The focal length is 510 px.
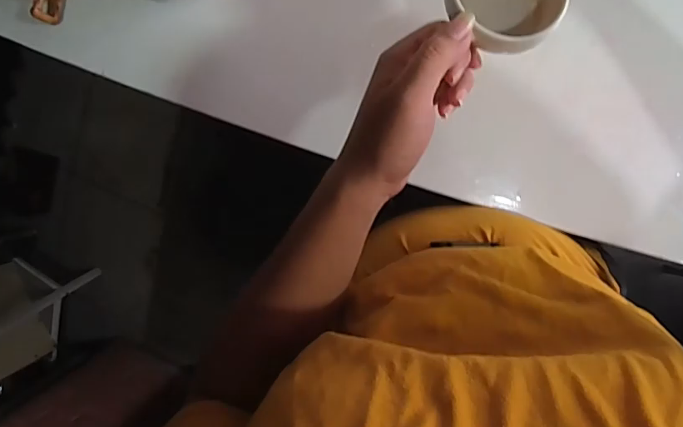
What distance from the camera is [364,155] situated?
301 mm

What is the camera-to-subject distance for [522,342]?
0.293 meters

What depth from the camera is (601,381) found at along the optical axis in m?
0.226

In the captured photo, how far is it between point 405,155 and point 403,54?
61 mm

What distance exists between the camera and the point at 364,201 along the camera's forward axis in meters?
0.319

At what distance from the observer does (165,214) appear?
1583 millimetres

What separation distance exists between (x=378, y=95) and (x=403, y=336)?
147 millimetres

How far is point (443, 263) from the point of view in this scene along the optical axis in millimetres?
361

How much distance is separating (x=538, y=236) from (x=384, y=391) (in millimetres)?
240

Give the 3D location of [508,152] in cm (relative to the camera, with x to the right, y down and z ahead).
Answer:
(15.6, -5.6, 45.7)

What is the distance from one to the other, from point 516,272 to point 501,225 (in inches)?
3.60

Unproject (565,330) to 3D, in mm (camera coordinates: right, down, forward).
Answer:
(136, 77, 294)

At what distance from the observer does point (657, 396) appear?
8.19 inches

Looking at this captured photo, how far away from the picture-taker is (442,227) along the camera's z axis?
42.7 centimetres

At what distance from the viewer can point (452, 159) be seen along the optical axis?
18.48 inches

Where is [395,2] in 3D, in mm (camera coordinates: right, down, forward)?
(48, -200, 457)
